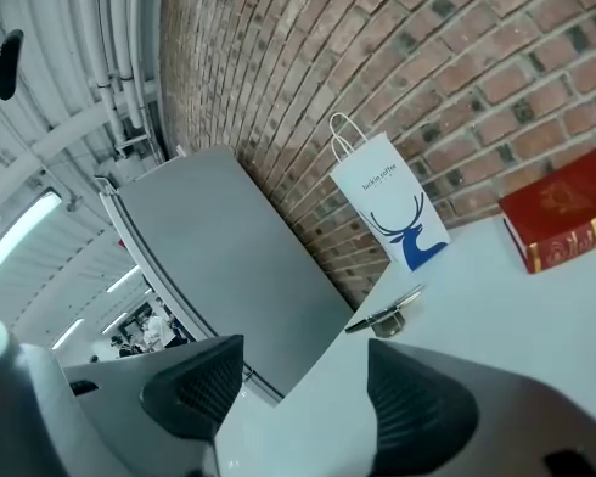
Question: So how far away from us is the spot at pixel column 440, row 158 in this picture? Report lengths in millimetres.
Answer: 322 mm

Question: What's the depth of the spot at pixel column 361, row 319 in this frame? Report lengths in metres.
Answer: 0.343 m

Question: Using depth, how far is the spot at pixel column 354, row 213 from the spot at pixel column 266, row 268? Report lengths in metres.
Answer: 0.372 m

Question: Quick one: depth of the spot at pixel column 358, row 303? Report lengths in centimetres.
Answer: 86.5 cm

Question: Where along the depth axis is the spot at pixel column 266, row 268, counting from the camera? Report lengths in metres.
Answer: 0.680 m

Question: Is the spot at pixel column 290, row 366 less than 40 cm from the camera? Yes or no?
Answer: No

